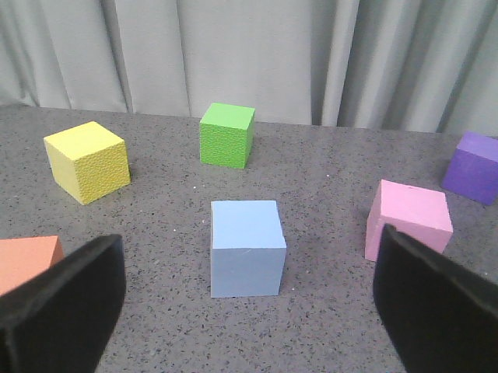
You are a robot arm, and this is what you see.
in terms of distance from the camera, is the blue block at <247, 241> farther or closer than the light purple cube at <471, 176>?

Closer.

Is the blue block at <247, 241> too wide for the robot's fingers, which open to 0.03 m?

Yes.

Compared to the blue block at <247, 241>, is the light purple cube at <471, 176> more to the left or to the right in this photo?

Right.

Along the horizontal axis of the image, is the light purple cube at <471, 176> left or right of the orange cube at <25, 256>?

Right.

Considering the location of the light purple cube at <471, 176>, what displacement along the camera's left/right, up/down and forward/back would the yellow cube at <87, 155> need to reach it? Use meters.

Right: 0.436 m, down: 0.023 m, forward: 0.071 m.

Toward the yellow cube at <87, 155>, does the orange cube at <25, 256> need to move up or down in the image?

Up.

The blue block at <247, 241> won't move. To reach it, does the light purple cube at <471, 176> go up or down in the image?

Down.

